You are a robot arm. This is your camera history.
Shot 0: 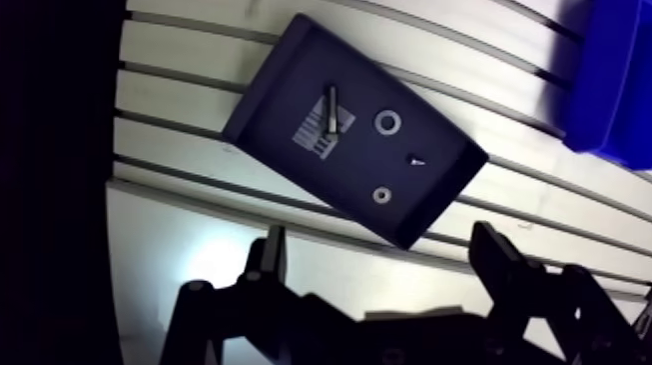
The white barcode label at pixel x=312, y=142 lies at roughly 0.35 m from the camera.
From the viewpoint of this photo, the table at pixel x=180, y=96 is 0.34 m away.
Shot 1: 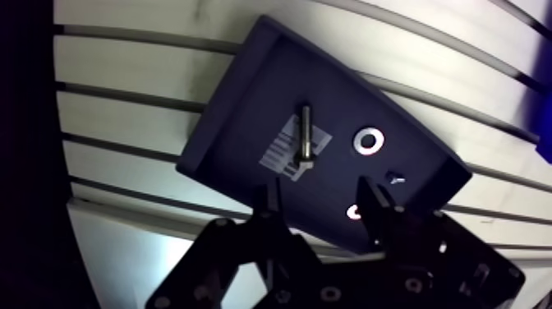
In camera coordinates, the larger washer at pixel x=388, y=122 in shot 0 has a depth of 0.34 m.
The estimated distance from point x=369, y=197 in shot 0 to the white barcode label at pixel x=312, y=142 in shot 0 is 0.08 m.
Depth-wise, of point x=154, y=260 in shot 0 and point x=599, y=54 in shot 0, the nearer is point x=599, y=54 in shot 0.
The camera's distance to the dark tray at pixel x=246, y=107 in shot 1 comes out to 0.23 m.
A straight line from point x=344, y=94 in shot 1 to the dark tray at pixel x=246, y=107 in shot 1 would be 0.07 m long.
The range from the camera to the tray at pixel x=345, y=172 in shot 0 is 0.36 m.
